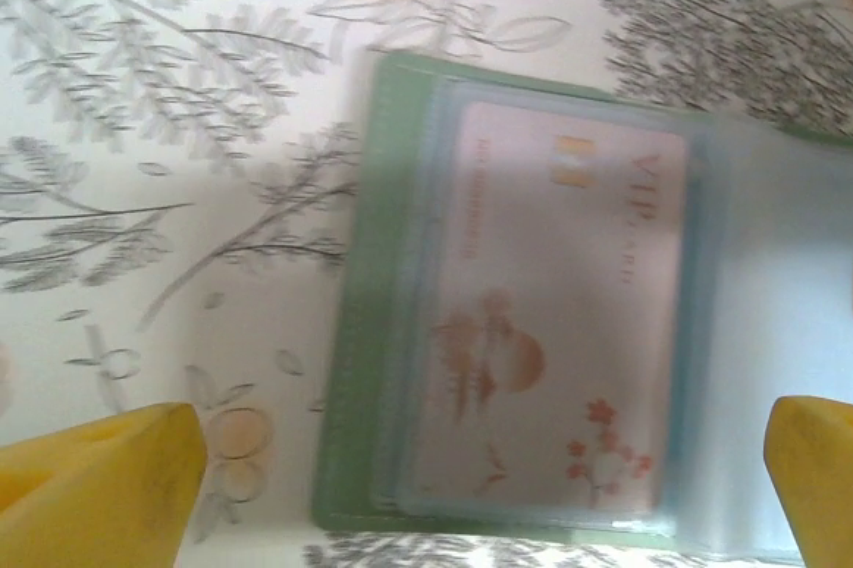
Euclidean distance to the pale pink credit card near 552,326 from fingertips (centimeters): 4.6
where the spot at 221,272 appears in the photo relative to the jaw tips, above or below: above
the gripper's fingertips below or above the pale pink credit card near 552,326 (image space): below
